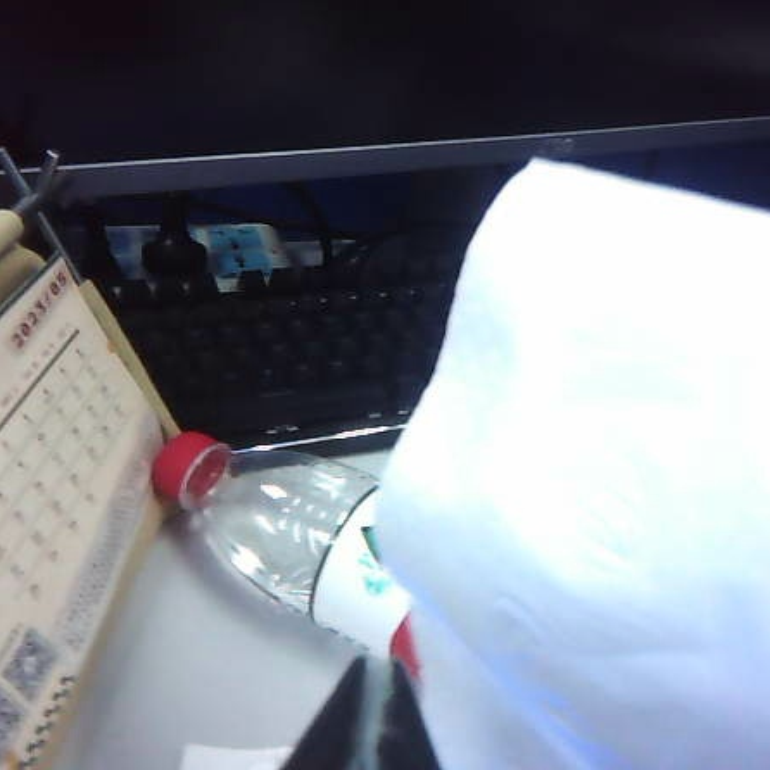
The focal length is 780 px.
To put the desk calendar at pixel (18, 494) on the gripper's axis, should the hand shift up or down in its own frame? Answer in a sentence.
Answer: In the gripper frame, pointing straight at the desk calendar at pixel (18, 494) requires the gripper to move down.
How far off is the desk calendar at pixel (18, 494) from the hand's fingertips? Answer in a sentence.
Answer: The gap between the jaw tips and the desk calendar at pixel (18, 494) is about 22.5 cm.
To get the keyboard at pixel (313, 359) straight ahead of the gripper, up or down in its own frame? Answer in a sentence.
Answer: For pointing at the keyboard at pixel (313, 359), the required vertical shift in the tool frame is down.
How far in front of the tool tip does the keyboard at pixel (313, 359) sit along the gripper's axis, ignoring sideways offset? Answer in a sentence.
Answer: Along where the gripper points, the separation between its tips and the keyboard at pixel (313, 359) is 31.7 cm.
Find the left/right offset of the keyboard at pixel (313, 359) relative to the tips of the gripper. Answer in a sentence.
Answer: The arm's lateral step to align the jaws with the keyboard at pixel (313, 359) is 7.2 cm left.
